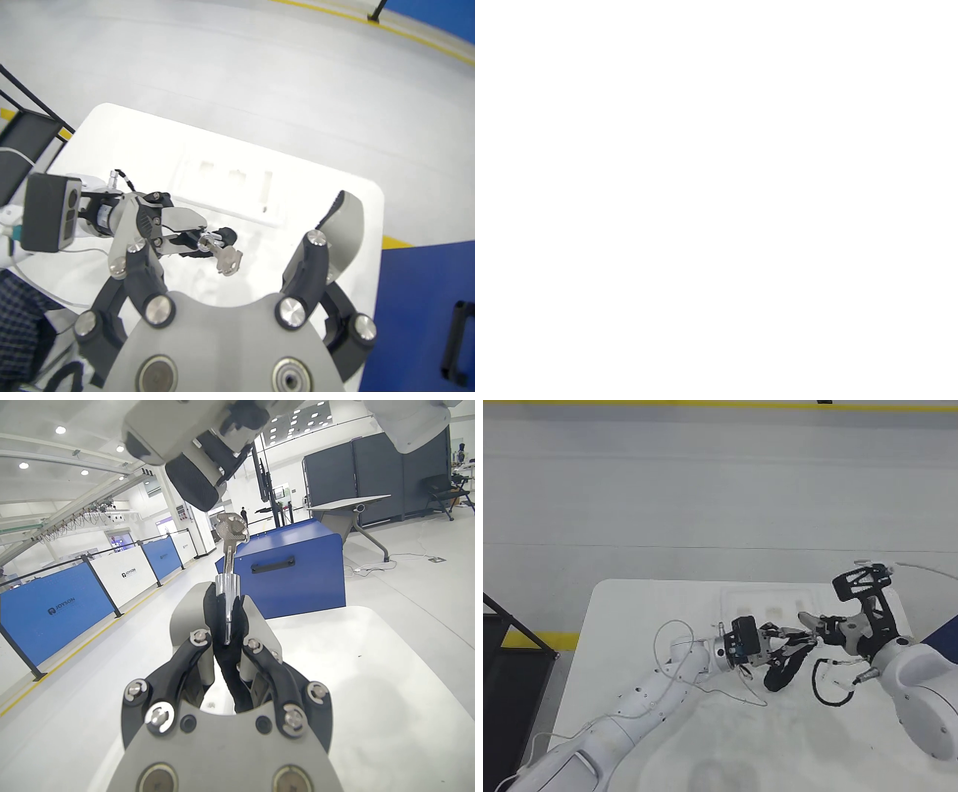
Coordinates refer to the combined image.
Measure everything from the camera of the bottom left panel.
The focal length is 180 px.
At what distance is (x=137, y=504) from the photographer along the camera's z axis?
244.67 inches

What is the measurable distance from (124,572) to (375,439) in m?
5.218

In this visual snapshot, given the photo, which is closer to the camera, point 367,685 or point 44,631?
point 367,685

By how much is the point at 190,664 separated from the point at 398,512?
4774mm

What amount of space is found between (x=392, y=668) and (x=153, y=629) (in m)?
2.397

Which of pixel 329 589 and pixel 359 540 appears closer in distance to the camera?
pixel 329 589

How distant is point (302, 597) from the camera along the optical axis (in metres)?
0.602

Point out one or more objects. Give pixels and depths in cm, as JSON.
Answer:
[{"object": "key", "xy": [231, 529], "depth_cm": 12.3}, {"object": "blue cabinet", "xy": [296, 578], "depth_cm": 57.9}, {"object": "lock", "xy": [226, 593], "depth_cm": 12.4}]

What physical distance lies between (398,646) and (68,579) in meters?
3.611

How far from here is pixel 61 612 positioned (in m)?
2.461

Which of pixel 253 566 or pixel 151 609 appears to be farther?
pixel 151 609

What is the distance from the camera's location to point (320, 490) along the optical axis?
3.364 metres

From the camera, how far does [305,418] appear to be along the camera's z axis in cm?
450.3

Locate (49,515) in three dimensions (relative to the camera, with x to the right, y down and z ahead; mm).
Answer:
(-5165, -2435, 4767)

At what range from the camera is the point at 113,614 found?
3.350m

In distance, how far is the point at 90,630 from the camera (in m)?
2.944

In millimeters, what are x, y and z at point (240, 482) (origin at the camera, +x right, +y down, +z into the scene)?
(452, -3891, 5836)

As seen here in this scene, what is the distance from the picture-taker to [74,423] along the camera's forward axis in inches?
130.49
